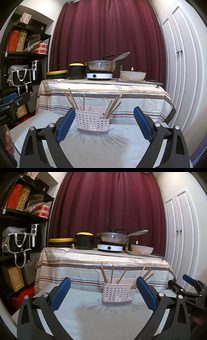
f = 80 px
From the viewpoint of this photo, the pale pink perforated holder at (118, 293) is 0.382 meters away.
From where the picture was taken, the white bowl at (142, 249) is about 0.638 meters away.
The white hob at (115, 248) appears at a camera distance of 0.695 meters.
